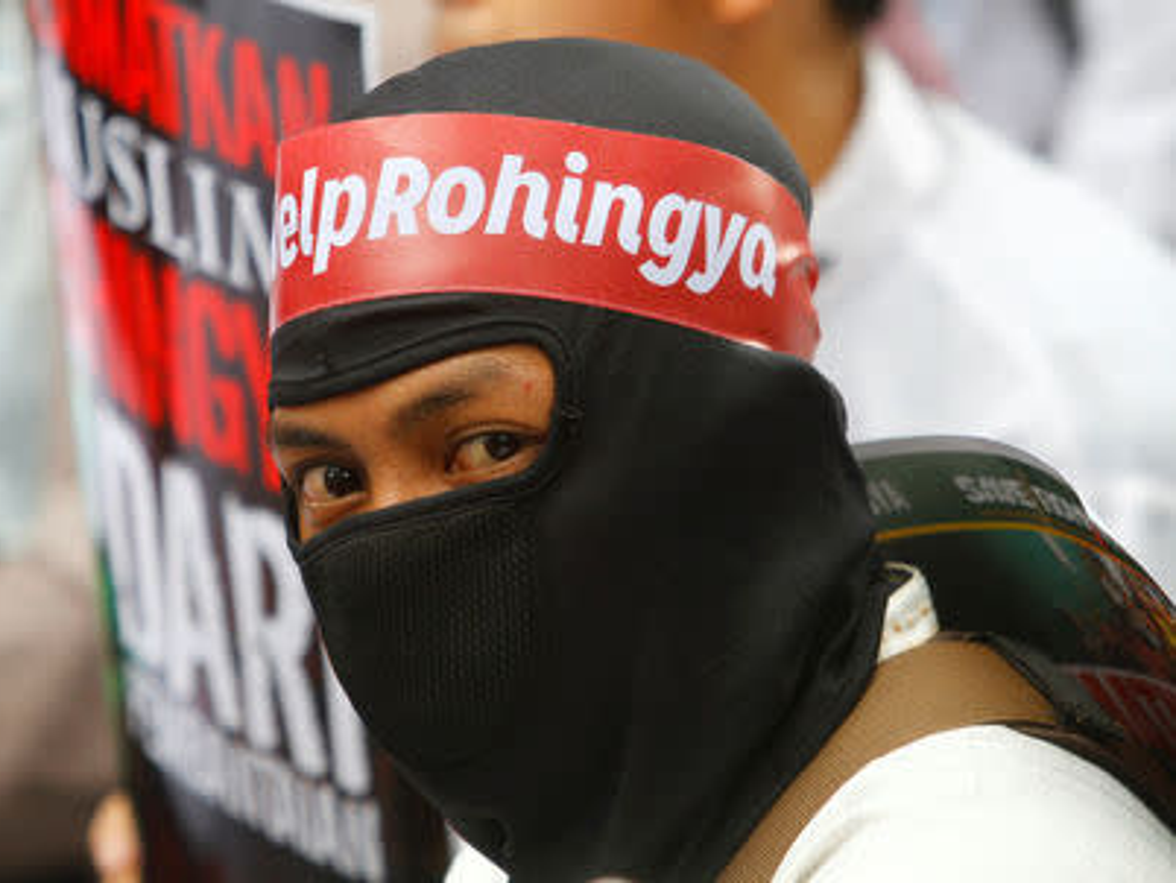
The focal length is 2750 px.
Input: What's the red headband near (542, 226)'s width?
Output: 5.9 cm
